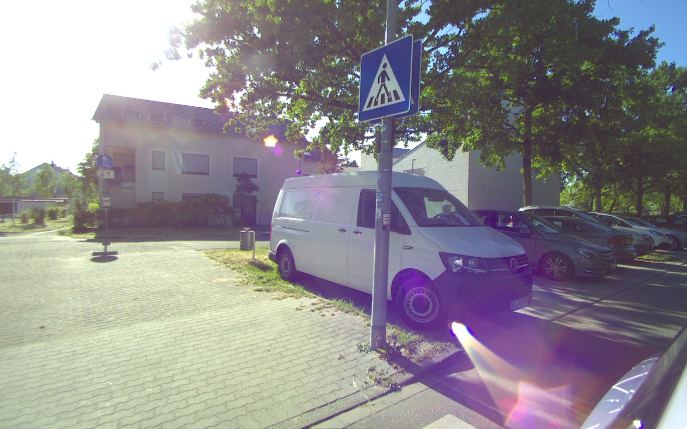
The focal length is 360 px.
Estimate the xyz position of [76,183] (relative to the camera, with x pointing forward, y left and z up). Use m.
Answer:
(49.40, 36.47, 3.57)

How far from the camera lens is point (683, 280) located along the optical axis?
27.0 ft

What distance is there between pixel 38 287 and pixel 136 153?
21.7m

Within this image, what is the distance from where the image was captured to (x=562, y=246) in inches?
314

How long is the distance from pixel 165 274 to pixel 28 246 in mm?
6793

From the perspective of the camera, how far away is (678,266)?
10.4 metres

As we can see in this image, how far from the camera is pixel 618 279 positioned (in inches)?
319

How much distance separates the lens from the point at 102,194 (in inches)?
945

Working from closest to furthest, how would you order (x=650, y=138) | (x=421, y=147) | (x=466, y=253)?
(x=466, y=253) < (x=650, y=138) < (x=421, y=147)

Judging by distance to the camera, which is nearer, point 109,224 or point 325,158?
point 109,224

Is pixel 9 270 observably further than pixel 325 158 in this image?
No

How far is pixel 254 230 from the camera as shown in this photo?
909cm

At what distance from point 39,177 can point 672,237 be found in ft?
175

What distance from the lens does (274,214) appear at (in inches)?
307

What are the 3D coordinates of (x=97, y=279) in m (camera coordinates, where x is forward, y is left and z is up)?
(6.52, 4.43, -1.23)

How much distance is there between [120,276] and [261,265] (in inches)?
109

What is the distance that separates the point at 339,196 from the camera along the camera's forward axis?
6.10 metres

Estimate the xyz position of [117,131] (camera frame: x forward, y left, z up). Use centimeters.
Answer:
(2440, 1518, 522)

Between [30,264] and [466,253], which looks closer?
[466,253]

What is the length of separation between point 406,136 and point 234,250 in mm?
10429

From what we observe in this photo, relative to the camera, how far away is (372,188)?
17.7 ft

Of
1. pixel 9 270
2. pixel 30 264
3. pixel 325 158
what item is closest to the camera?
pixel 9 270

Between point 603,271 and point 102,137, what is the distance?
27.8 metres
